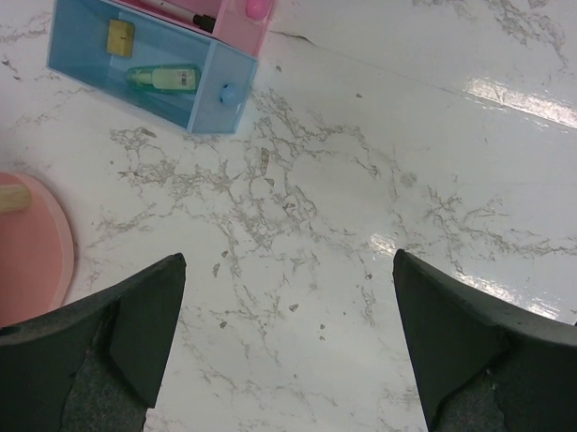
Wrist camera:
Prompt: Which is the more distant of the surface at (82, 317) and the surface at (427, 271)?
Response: the surface at (427, 271)

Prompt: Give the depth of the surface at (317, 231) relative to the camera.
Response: approx. 13.8 inches

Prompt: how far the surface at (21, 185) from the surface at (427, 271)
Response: approx. 18.3 inches

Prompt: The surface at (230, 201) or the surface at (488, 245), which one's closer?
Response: the surface at (488, 245)

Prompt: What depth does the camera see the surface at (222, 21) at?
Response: approx. 10.7 inches

